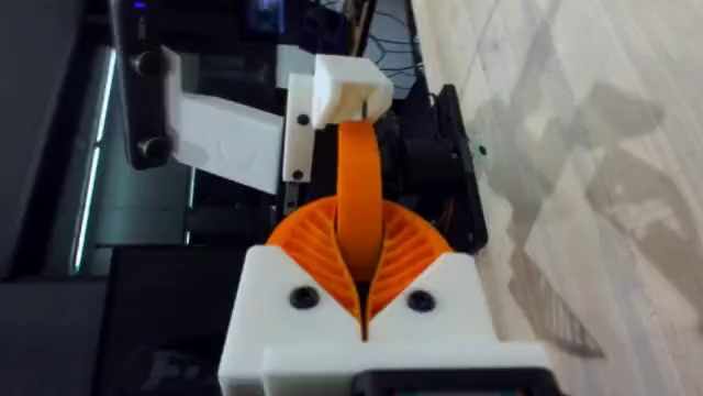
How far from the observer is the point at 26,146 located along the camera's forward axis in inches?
63.99

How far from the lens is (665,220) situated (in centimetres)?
21.4

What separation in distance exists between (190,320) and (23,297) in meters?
0.481

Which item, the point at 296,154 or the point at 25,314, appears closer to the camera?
the point at 296,154

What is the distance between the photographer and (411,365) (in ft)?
0.342

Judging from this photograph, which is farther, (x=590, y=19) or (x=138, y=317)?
(x=138, y=317)

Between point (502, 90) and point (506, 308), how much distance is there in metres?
0.199

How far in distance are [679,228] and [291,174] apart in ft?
0.747

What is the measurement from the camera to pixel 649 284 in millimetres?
223

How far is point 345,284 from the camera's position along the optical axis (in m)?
0.150

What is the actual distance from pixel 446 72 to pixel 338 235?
39.0 cm

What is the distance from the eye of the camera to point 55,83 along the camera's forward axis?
1760mm

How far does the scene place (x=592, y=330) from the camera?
10.36 inches

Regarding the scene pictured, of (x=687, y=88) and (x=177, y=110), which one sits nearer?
(x=687, y=88)

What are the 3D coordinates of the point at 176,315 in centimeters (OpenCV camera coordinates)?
(-39.8, 27.2, 88.8)

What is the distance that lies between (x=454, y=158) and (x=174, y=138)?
25.2 cm

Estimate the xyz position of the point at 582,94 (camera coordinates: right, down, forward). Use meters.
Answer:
(0.154, -0.067, 0.273)

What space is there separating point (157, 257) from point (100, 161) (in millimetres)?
1283

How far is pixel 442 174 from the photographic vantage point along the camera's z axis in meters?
0.384

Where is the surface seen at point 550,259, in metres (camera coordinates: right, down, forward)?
(0.148, 0.051, 0.305)

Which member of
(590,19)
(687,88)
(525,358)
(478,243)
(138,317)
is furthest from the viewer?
(138,317)

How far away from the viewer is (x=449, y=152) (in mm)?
400

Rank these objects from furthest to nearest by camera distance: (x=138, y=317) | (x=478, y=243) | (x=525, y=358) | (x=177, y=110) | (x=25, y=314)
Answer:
(x=25, y=314), (x=138, y=317), (x=478, y=243), (x=177, y=110), (x=525, y=358)
